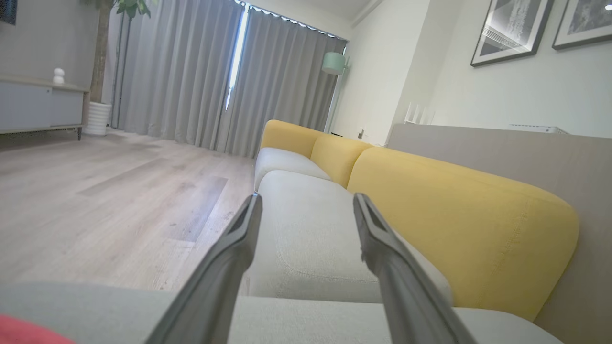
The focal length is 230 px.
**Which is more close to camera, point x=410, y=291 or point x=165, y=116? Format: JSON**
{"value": "point x=410, y=291"}

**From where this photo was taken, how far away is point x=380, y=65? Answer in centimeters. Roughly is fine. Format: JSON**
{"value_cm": 224}

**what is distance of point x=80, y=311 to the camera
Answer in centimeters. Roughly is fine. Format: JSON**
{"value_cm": 28}

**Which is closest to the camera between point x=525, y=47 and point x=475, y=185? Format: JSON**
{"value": "point x=475, y=185"}

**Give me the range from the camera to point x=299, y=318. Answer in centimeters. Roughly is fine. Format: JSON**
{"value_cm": 37}

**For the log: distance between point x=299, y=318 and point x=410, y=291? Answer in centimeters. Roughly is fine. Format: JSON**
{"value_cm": 36}

